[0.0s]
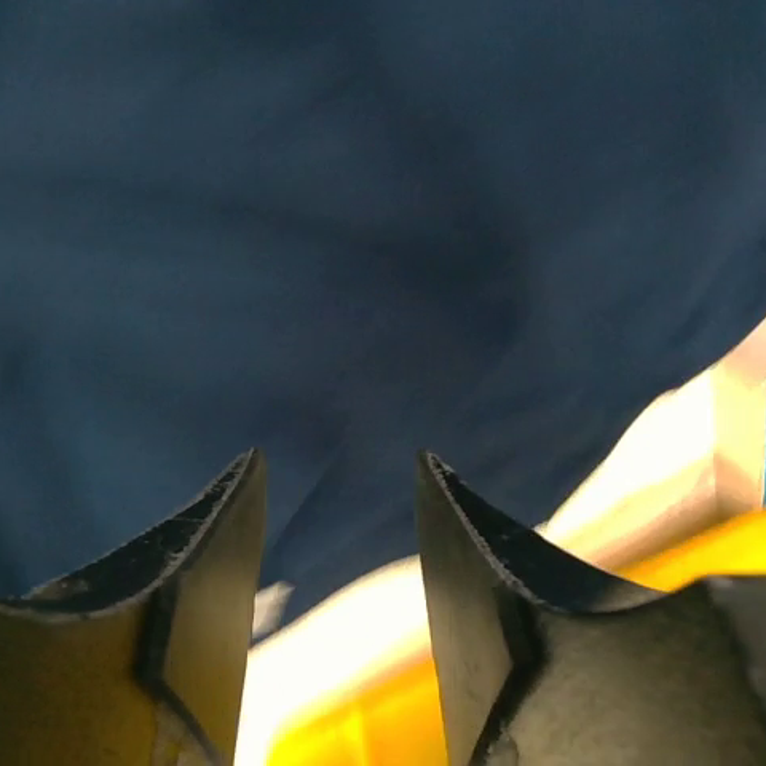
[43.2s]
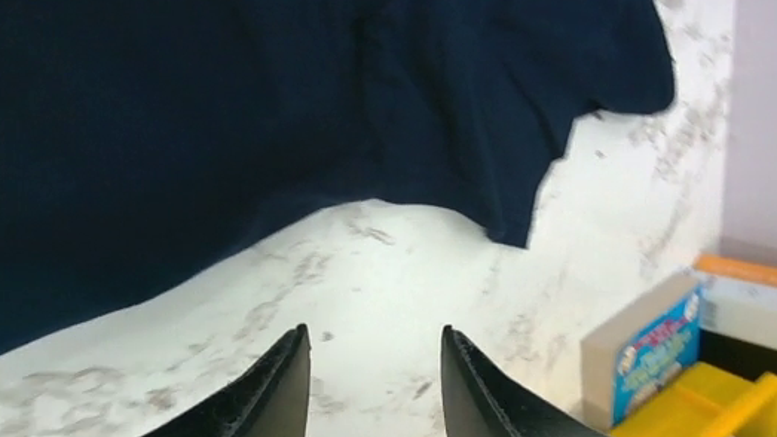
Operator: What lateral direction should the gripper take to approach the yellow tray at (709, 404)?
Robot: Right.
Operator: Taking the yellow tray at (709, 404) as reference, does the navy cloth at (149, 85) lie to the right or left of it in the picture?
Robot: Left.
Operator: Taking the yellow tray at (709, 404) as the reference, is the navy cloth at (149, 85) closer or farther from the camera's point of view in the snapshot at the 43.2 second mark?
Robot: Closer.
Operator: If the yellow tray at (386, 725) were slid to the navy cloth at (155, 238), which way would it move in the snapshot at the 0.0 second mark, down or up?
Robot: Up.
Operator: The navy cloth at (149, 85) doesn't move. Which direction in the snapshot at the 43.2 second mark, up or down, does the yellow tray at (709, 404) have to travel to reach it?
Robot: Up.
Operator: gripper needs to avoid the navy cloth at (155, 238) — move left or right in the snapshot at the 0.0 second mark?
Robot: Right.
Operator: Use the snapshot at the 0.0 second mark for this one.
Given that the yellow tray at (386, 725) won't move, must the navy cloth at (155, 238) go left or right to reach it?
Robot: Right.
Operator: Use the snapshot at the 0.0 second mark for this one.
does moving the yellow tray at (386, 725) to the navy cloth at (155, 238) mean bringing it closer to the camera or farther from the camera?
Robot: Closer.
